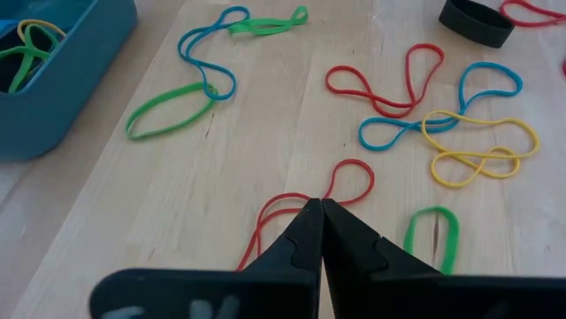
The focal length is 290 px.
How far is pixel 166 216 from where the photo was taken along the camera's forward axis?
18.8cm

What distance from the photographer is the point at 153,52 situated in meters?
0.262

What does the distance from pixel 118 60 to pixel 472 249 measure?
1.032ft

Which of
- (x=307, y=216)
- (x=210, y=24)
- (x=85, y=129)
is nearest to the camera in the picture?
(x=307, y=216)

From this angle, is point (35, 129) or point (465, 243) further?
point (35, 129)

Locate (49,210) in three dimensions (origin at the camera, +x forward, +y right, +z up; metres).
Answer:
(0.194, -0.162, -0.033)

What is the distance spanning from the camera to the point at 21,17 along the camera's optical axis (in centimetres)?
27.9

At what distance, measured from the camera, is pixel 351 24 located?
27.1 centimetres

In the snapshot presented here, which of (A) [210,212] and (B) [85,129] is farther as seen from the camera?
(B) [85,129]

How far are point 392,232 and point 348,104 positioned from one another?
4.05 inches

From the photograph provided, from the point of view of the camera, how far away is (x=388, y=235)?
0.177 m

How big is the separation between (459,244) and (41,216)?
272 millimetres

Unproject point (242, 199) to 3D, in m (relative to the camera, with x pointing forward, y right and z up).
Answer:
(0.192, -0.029, -0.025)

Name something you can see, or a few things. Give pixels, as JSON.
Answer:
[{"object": "red rubber band", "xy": [340, 177]}]

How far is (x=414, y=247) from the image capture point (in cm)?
17.3

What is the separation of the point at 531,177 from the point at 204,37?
285mm

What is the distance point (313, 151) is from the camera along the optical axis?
207mm

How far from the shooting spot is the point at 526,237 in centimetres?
17.3
